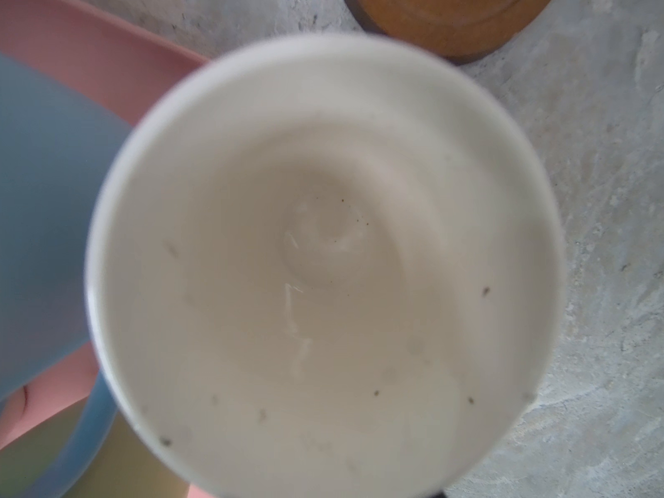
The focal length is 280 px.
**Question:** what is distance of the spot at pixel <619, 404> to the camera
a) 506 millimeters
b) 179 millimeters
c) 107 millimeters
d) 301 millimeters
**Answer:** b

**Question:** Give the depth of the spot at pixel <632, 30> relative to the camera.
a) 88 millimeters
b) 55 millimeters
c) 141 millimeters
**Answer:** c

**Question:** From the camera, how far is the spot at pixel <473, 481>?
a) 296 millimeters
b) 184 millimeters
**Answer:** b

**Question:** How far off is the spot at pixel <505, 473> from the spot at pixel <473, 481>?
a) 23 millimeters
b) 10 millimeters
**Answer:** a

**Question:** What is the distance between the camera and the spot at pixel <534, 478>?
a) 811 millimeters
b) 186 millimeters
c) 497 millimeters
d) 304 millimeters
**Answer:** b

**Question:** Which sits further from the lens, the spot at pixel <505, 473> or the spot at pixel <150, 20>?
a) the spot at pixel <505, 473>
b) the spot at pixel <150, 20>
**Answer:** a

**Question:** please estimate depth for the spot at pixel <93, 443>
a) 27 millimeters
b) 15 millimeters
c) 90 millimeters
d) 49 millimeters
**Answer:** c

